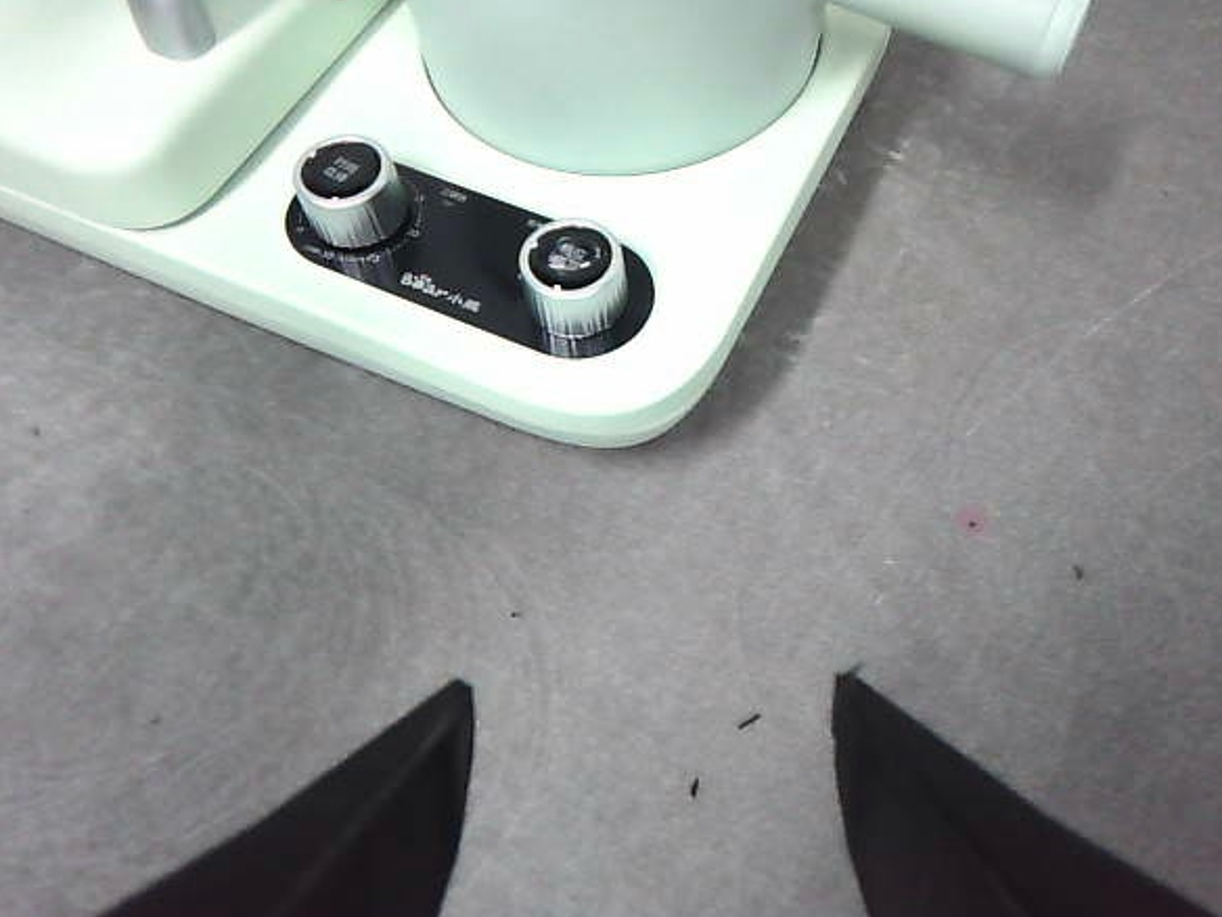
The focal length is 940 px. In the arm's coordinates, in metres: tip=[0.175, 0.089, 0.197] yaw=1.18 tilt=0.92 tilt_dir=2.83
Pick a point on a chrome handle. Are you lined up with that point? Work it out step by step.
Chrome handle: pixel (164, 24)
Spot straight below the gripper: (701, 902)
Offset right in the picture ≈ -0.167 m
Offset up in the picture ≈ 0.249 m
Picture right, in the arm's axes = (cos(yaw), sin(yaw)) = (cos(1.18), sin(1.18)) = (0.381, 0.925)
Picture up, in the arm's axes = (-sin(yaw), cos(yaw)) = (-0.925, 0.381)
Move = offset right × picture right + offset up × picture up = -0.167 × (0.381, 0.925) + 0.249 × (-0.925, 0.381) = (-0.294, -0.060) m
Target = tip + move = (0.175, 0.089) + (-0.294, -0.060) = (-0.119, 0.029) m
Length of the move = √((-0.294)² + (-0.060)²) = 0.300 m
Lined up (within 0.02 m)? 0.300 ≥ 0.02, so no
